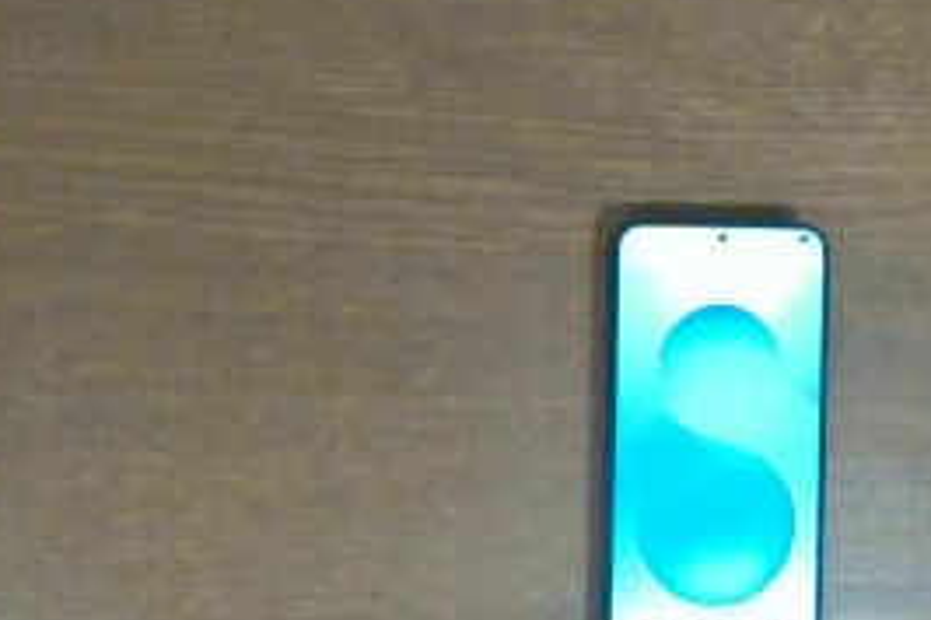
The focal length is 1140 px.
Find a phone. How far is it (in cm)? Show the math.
Position in the image: (715, 572)
Opposite edges: (609, 450), (822, 454)
Size in the image = sqrt((822 - 609)^2 + (454 - 450)^2) = 213 px
Real size ≈ 7.5 cm
Distance = focal length * real size / size in the image = 1140 * 7.5 / 213 = 40.1 cm
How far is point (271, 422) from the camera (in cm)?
38.2
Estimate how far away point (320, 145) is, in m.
0.38
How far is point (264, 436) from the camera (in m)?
0.38
